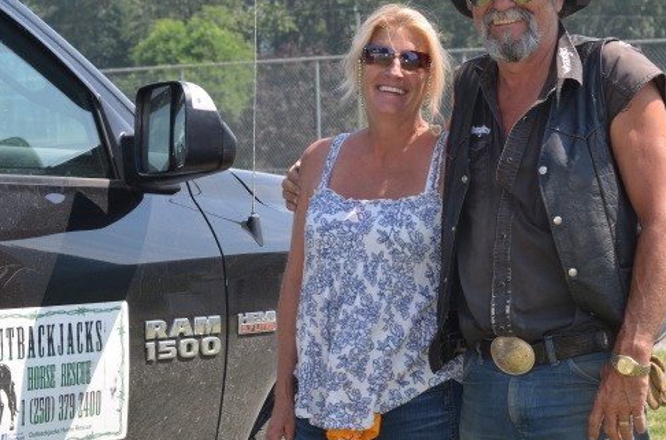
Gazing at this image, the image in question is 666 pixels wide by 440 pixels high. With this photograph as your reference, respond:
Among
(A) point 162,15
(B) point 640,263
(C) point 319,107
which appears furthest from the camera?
(A) point 162,15

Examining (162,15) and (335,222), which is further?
(162,15)

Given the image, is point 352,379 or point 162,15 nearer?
point 352,379

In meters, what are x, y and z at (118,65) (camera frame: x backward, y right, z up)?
(-31.36, -4.71, 3.40)

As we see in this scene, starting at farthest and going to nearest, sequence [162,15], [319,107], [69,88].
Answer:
[162,15] > [319,107] > [69,88]

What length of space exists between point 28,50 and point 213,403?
0.98 metres

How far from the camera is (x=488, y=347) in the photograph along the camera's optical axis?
310cm

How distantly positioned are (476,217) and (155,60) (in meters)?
25.0

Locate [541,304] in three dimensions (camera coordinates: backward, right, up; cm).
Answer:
(-299, 44, -18)

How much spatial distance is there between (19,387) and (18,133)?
64cm

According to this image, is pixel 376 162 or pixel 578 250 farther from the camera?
pixel 376 162

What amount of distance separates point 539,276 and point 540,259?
0.11ft

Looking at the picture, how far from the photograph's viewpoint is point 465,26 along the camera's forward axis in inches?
1332

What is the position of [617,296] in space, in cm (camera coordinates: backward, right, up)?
(-294, 58, -16)

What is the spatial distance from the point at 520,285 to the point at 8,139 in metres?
1.22

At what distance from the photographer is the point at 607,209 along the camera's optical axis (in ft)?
9.57

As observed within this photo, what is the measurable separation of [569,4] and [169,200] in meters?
1.09

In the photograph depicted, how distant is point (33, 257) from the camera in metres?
3.04

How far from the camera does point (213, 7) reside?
107 feet

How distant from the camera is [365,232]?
3.28 metres

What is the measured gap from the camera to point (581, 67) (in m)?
3.02

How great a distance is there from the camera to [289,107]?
19.3 metres

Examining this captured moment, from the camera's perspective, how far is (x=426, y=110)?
3509 millimetres
